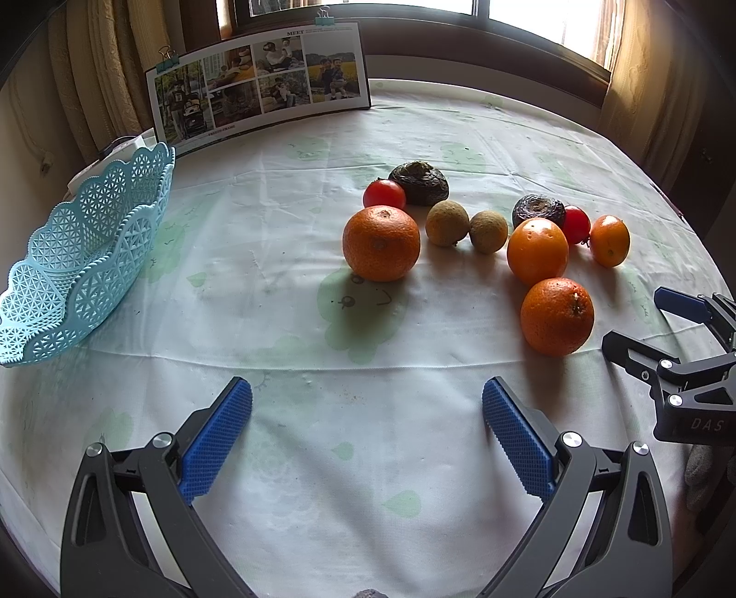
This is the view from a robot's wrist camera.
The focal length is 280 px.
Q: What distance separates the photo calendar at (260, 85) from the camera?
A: approximately 261 millimetres
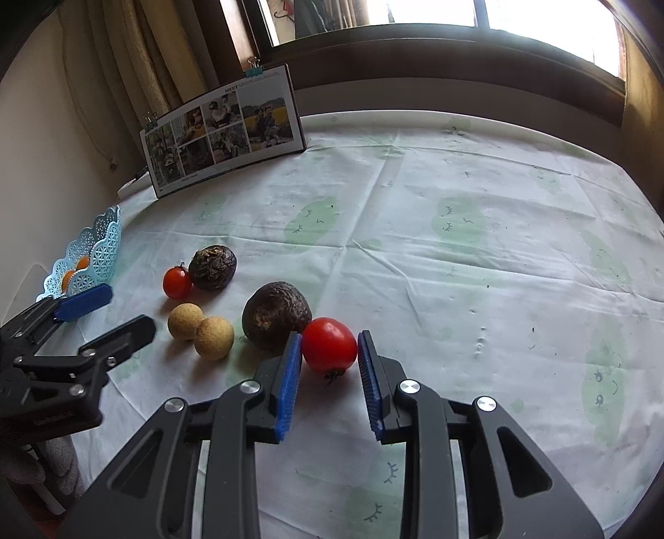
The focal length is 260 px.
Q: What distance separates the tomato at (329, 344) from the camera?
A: approximately 110 millimetres
